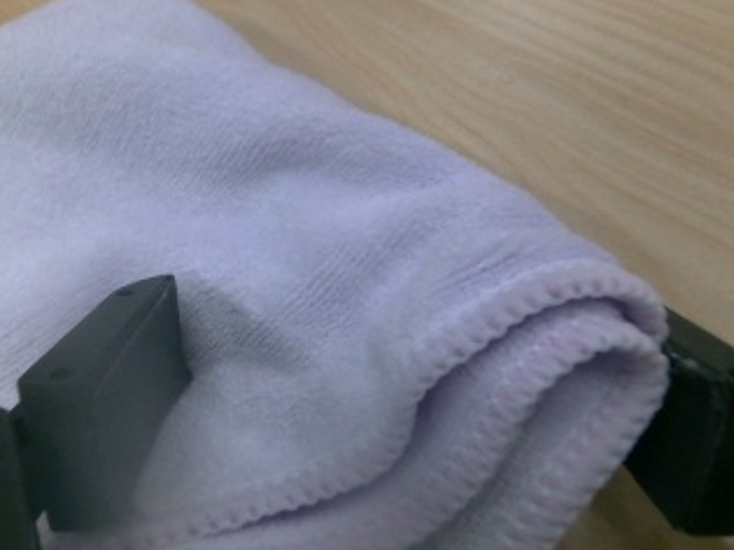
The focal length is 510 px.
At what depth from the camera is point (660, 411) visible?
0.077 m

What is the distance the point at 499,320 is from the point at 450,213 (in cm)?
2.4

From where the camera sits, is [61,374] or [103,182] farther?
[103,182]

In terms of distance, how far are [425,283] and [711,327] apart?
0.064 m

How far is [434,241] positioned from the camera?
0.088 meters

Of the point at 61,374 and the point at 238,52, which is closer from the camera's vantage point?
the point at 61,374

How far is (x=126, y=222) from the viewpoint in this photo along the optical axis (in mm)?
127

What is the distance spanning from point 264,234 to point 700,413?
8.3cm

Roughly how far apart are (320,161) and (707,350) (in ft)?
0.259

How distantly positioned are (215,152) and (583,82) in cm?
9.7

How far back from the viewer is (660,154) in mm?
123

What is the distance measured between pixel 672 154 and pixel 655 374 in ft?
0.233

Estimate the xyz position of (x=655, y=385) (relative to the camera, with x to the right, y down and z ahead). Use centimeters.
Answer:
(4.0, 1.5, 7.4)

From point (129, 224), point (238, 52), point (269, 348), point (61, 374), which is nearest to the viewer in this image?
point (61, 374)

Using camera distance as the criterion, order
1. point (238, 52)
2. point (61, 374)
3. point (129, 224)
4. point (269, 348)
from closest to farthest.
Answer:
point (61, 374), point (269, 348), point (129, 224), point (238, 52)

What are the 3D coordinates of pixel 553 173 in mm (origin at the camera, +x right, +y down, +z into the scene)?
(45, -25, 127)

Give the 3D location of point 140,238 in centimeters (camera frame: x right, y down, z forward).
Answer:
(-5.6, -0.9, 12.1)

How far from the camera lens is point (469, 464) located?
76 millimetres

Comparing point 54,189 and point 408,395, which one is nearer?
point 408,395

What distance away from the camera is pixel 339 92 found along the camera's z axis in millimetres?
151

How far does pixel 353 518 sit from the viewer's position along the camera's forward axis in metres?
0.080

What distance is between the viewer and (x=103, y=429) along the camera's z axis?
2.51 inches

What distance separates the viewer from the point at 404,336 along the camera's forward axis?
0.258 ft
